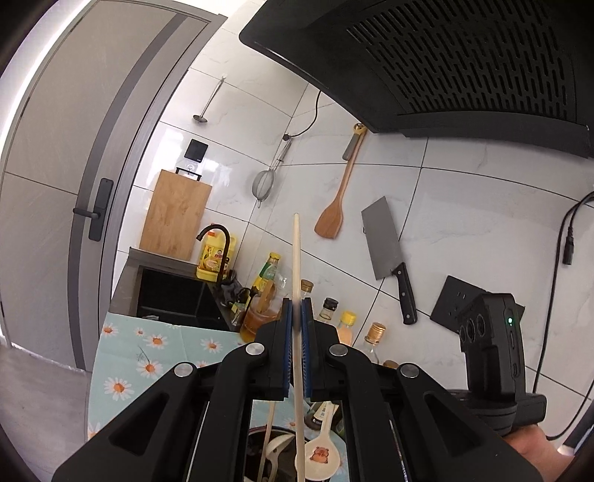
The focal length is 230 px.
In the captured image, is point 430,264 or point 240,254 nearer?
point 430,264

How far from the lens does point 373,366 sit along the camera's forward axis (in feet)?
0.22

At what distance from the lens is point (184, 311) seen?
935 millimetres

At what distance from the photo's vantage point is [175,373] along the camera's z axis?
6.1 centimetres

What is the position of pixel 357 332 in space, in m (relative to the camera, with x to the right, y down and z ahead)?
(0.135, 0.192, 0.486)

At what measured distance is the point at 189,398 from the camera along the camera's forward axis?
55 millimetres

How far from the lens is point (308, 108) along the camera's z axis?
3.141ft

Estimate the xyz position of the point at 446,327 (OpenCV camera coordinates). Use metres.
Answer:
(0.266, 0.143, 0.331)

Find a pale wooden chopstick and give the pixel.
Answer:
(297, 259)

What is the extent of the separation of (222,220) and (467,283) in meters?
0.99

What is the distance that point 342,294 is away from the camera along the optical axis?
21.80 inches

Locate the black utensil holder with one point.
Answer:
(260, 445)

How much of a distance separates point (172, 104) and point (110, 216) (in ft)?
1.84

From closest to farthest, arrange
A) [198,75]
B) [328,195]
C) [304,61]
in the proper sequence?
[304,61]
[328,195]
[198,75]

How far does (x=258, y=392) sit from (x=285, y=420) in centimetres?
43.7

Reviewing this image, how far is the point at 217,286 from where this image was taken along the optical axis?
37.18 inches

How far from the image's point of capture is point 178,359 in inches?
16.95

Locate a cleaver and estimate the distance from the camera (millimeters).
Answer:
(389, 251), 462 millimeters

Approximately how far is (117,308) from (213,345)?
30.0 cm

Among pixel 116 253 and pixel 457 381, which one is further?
pixel 116 253
